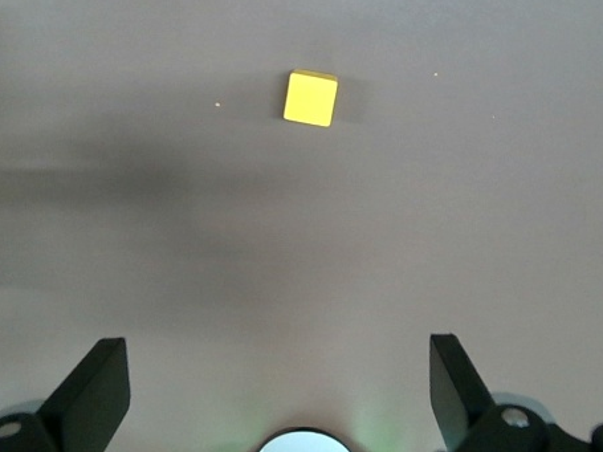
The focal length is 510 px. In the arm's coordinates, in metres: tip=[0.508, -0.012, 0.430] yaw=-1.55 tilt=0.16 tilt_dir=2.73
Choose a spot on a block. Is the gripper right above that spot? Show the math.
Block: pixel (310, 98)
Spot straight below the gripper: (323, 121)
Offset right in the picture ≈ -0.013 m
Offset up in the picture ≈ 0.023 m
Picture right, in the arm's axes = (cos(yaw), sin(yaw)) = (cos(-1.55), sin(-1.55)) = (0.021, -1.000)
Picture up, in the arm's axes = (-sin(yaw), cos(yaw)) = (1.000, 0.021)
Move = offset right × picture right + offset up × picture up = -0.013 × (0.021, -1.000) + 0.023 × (1.000, 0.021) = (0.023, 0.013) m
Goal = tip + move = (0.508, -0.012) + (0.023, 0.013) = (0.531, 0.001) m
Length of the move = √(0.023² + 0.013²) = 0.026 m
Lined up (within 0.02 m)? 0.026 ≥ 0.02, so no
